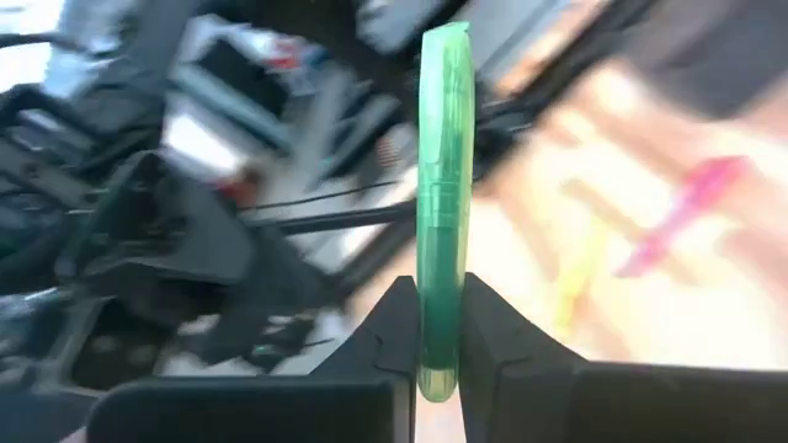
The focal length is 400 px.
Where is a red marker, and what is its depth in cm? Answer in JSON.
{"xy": [715, 174], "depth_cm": 35.6}
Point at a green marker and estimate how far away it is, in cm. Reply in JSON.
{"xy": [447, 96], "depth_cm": 8.5}
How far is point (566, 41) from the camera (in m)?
0.61
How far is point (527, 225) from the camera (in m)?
0.50
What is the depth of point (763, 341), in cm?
27.6
